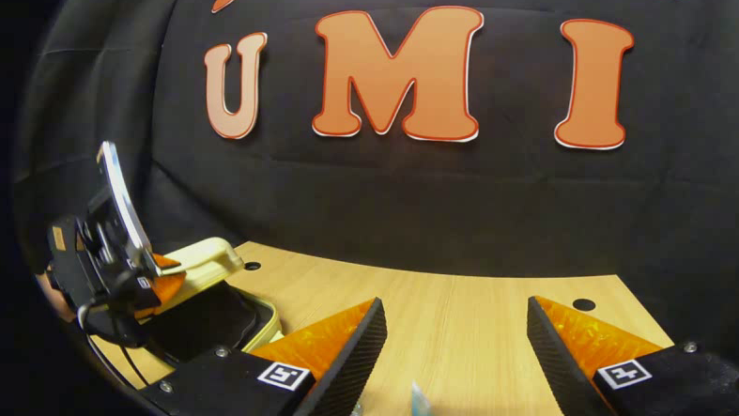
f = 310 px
Between the spot at (399, 25) and the spot at (333, 66), the one lying at greater depth is the spot at (333, 66).
The straight-line distance between the spot at (630, 31) and the spot at (333, 66) is 625mm.
Looking through the camera, the spot at (426, 281) is about 696mm away.
The depth of the spot at (630, 31) is 306mm.
The depth of the spot at (387, 359) is 462mm.
The depth of the spot at (396, 361) is 455mm.
The camera is separated from the spot at (624, 101) by 377mm.
